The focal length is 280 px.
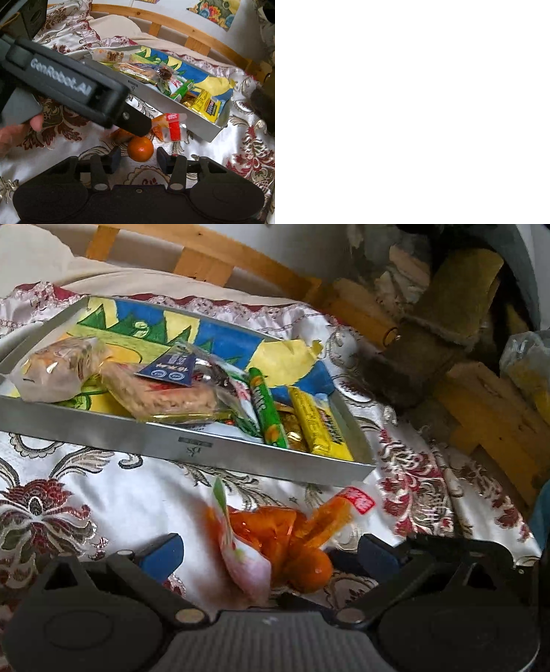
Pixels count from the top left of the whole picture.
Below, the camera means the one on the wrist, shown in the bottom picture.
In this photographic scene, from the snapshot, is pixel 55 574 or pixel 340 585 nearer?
pixel 55 574

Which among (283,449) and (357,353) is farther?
(357,353)

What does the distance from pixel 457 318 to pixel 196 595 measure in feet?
1.48

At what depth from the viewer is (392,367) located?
1.125 feet

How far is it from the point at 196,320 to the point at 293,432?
0.759 ft

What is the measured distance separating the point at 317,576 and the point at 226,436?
11.5 centimetres

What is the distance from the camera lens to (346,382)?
0.40 meters

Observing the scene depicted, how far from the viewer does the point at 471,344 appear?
307 millimetres

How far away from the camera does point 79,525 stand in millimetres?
117

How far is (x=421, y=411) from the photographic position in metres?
0.43

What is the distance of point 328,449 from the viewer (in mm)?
246

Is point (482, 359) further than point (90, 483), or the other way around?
point (482, 359)

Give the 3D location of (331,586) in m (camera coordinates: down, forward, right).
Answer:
(0.103, 0.184, 0.043)

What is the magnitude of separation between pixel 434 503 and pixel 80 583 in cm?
36.2

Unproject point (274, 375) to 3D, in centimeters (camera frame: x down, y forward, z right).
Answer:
(-10.1, 37.2, -0.1)

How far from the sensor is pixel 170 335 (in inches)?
12.90

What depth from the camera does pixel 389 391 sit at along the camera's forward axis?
369mm
